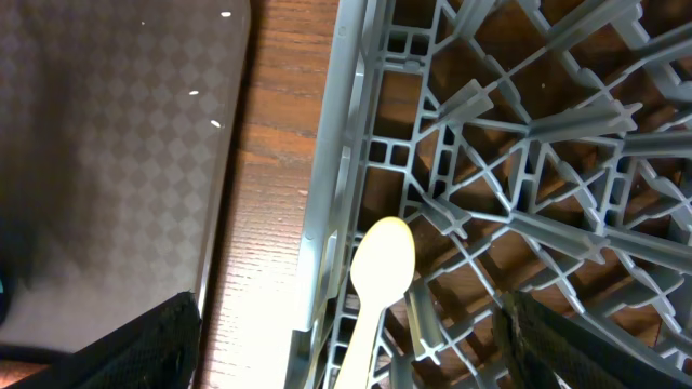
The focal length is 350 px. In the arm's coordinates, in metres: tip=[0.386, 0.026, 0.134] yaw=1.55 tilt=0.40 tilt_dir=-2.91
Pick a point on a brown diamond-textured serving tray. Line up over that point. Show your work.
Brown diamond-textured serving tray: at (121, 69)
Spot straight below the gripper: (362, 250)
Offset right in the picture ≈ -0.173 m
Offset up in the picture ≈ 0.115 m
Picture right, in the arm's axes = (cos(yaw), sin(yaw)) = (cos(1.55), sin(1.55)) = (0.021, 1.000)
Picture up, in the arm's axes = (-sin(yaw), cos(yaw)) = (-1.000, 0.021)
Move = offset right × picture right + offset up × picture up = -0.173 × (0.021, 1.000) + 0.115 × (-1.000, 0.021) = (-0.119, -0.171) m
Goal = tip + move = (0.386, 0.026) + (-0.119, -0.171) = (0.267, -0.145) m
Length of the move = √((-0.119)² + (-0.171)²) = 0.208 m
Lined up before the move (within 0.02 m)? 0.208 ≥ 0.02, so no
